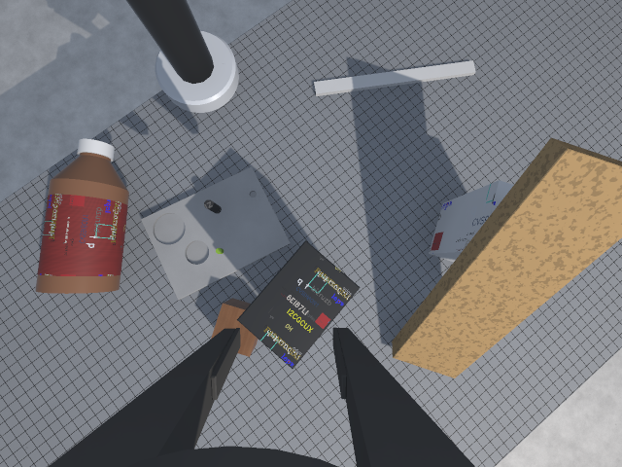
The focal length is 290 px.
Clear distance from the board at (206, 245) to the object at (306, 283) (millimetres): 14
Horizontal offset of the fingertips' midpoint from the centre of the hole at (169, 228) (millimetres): 154
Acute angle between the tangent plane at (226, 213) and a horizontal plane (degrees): 0
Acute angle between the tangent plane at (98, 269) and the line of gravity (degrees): 32
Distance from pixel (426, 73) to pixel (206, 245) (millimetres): 328
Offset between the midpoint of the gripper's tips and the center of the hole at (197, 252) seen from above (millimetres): 115
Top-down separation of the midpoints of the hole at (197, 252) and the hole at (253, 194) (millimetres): 88
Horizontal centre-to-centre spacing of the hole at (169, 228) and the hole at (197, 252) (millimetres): 40
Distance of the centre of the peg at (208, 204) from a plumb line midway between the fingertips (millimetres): 125
